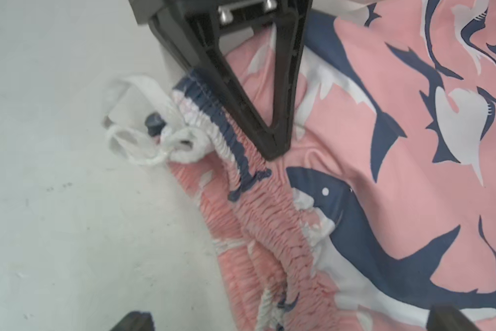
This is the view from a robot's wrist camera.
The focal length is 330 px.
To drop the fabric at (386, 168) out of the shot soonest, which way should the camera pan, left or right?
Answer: Left.
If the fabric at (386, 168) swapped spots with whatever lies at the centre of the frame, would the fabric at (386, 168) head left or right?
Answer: Left.
